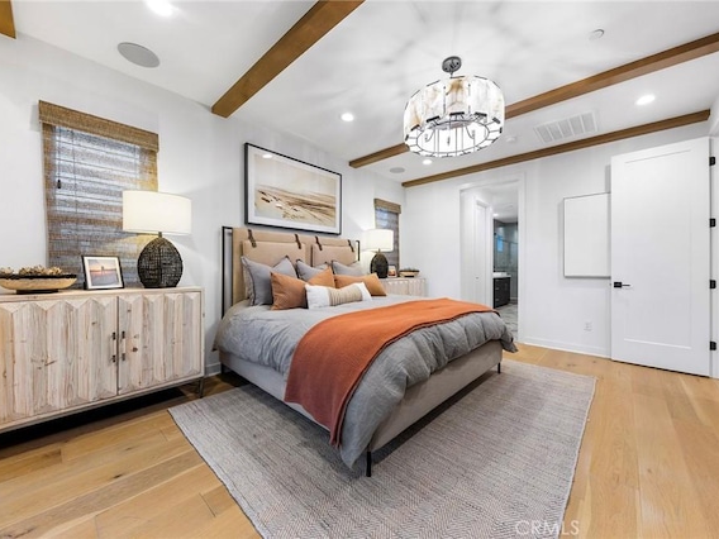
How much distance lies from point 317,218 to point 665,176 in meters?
3.88

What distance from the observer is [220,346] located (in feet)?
9.16

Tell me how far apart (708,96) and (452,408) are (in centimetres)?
364

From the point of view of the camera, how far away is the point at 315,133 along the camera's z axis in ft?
11.9

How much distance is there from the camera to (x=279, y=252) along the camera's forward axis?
3396mm

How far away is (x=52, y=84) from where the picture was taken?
2.27 m

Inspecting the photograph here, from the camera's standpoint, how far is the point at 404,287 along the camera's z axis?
458cm

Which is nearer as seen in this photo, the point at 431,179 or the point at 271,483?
the point at 271,483

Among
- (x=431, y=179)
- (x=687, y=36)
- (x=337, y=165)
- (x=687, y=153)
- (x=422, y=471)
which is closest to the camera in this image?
(x=422, y=471)

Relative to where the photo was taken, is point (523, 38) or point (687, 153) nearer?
point (523, 38)

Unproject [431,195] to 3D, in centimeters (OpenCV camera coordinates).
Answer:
(127, -131, 521)

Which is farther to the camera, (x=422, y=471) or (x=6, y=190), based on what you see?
(x=6, y=190)

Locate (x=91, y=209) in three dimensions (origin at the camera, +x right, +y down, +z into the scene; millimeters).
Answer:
(-2072, -467, 2401)

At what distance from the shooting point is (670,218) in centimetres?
296

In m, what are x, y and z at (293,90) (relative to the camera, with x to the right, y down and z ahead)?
(-0.60, -1.63, 2.74)

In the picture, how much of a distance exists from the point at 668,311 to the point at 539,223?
1.65 meters

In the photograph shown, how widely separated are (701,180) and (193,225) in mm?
4988

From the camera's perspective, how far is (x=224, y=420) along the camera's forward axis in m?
2.13

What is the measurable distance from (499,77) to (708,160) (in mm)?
2280

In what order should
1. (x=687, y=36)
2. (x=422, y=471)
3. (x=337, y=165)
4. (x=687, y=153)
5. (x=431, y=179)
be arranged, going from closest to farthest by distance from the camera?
1. (x=422, y=471)
2. (x=687, y=36)
3. (x=687, y=153)
4. (x=337, y=165)
5. (x=431, y=179)

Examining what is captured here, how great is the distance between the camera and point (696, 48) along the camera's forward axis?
198cm

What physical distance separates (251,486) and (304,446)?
379 mm

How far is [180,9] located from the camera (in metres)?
1.91
